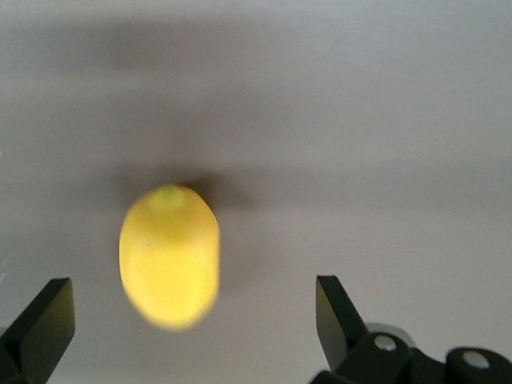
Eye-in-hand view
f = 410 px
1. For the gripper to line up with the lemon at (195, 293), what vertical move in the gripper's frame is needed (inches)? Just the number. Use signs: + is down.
1.6
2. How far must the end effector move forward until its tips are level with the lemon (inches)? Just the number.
2.7
